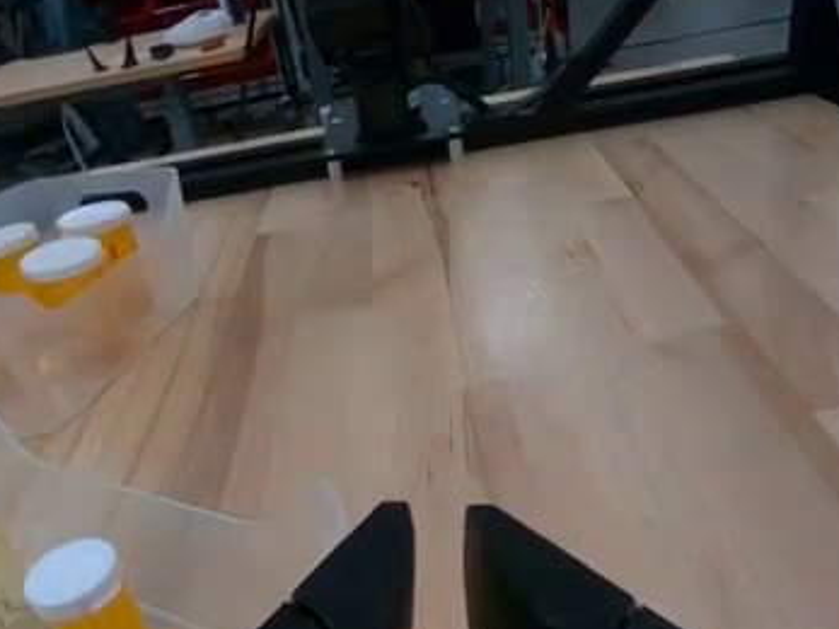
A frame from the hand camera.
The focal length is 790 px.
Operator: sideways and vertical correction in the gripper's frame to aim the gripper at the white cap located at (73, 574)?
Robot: left: 97 mm, then down: 63 mm
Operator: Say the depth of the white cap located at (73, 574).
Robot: approximately 221 mm
